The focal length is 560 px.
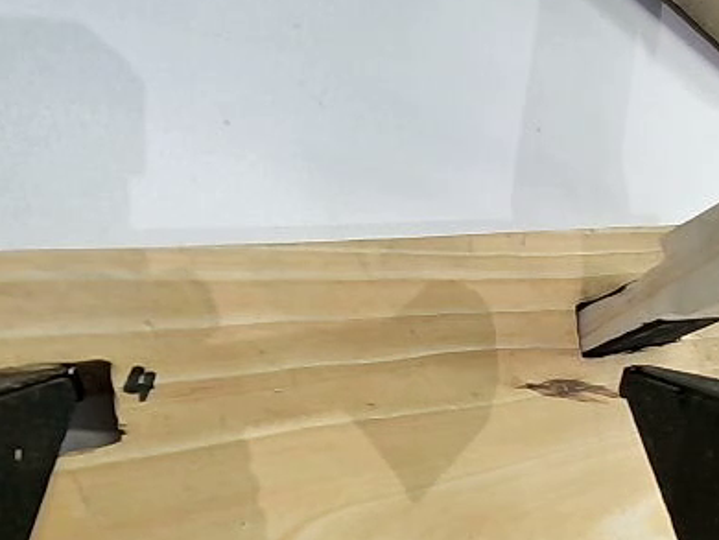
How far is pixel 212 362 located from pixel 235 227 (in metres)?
0.04

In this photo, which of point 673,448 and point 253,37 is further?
point 253,37

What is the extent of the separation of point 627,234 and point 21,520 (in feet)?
0.56

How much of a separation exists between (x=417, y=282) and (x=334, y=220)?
2.7 cm

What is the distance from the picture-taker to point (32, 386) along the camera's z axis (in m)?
0.08

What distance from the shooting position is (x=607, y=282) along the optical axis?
163mm

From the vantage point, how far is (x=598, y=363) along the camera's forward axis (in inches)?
5.71

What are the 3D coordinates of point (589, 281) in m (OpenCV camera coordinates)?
(0.063, 0.004, 0.159)

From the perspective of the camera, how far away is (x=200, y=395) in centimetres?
10.3

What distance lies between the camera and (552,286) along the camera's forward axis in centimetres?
15.1

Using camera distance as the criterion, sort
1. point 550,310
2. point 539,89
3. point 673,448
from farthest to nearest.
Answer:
point 539,89
point 550,310
point 673,448

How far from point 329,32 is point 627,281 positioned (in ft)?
0.36

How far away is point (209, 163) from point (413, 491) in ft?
0.29

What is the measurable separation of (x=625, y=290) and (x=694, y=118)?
0.381 feet

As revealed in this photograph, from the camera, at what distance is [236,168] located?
0.14m

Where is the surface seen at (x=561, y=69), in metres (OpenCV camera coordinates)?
(0.064, -0.063, 0.194)

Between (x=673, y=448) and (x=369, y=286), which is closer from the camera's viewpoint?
(x=673, y=448)

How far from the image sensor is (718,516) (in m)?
0.07

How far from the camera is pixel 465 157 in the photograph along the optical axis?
0.555 feet

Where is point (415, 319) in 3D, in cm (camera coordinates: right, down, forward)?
(1.3, 1.2, 13.0)

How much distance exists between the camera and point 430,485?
0.12m

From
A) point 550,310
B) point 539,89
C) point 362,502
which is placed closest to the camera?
point 362,502

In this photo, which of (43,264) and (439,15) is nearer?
(43,264)
